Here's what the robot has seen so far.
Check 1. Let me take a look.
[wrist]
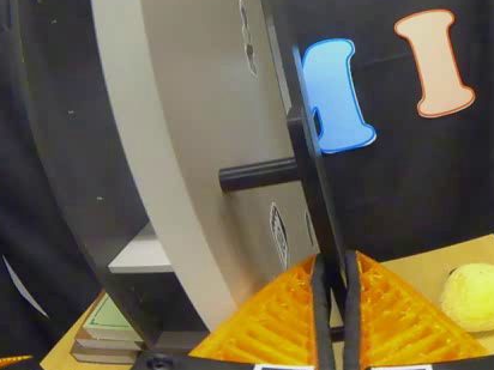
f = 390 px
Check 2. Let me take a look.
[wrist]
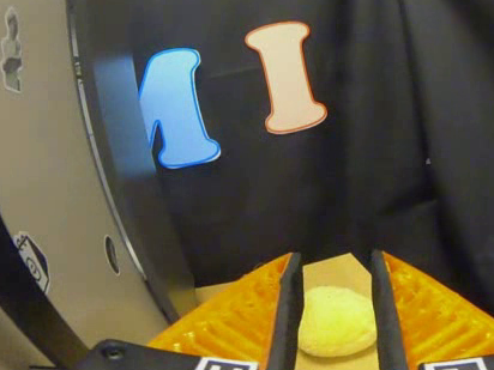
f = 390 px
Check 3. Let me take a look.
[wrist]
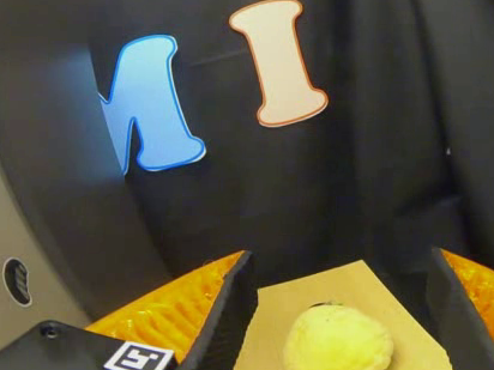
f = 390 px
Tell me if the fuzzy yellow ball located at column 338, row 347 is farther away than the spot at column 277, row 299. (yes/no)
No
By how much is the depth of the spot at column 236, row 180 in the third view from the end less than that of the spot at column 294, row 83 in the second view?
0.298 metres
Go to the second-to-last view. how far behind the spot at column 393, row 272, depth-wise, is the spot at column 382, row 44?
0.268 metres
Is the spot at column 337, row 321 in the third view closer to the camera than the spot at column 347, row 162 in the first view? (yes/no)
Yes
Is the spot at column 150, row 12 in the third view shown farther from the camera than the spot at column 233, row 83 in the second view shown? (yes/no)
No
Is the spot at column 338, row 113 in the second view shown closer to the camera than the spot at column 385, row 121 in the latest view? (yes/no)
No
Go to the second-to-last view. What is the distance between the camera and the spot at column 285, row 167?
0.449 metres
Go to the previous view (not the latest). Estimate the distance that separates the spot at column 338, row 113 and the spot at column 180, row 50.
0.202 metres
